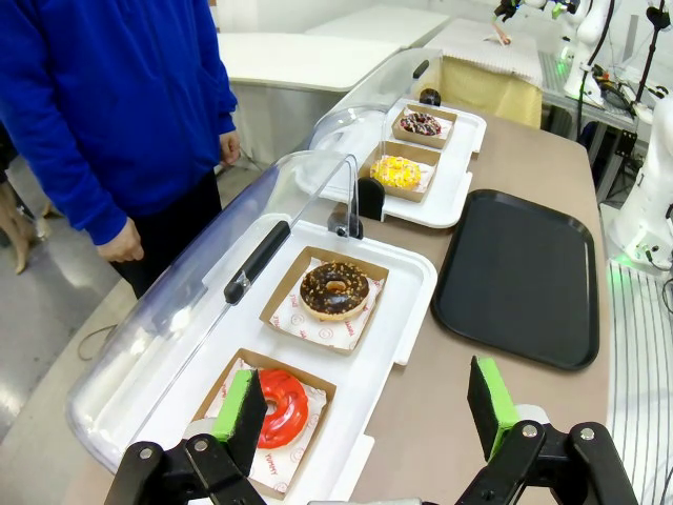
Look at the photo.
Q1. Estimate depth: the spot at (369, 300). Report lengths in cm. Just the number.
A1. 51.8

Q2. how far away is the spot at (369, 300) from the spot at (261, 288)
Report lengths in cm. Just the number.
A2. 15.7

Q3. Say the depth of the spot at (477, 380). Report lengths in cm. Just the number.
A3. 12.3

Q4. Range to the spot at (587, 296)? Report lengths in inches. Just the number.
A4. 20.9

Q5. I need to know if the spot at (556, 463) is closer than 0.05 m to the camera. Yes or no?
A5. No.

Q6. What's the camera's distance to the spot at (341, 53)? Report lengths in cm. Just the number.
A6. 130.0

